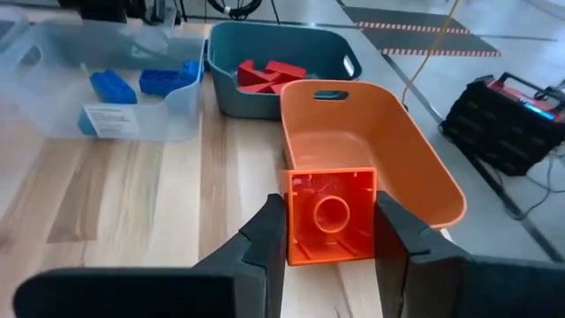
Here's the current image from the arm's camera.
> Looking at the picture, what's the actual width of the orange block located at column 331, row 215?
around 2.7 centimetres
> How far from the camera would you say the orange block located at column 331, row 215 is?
around 9.7 centimetres
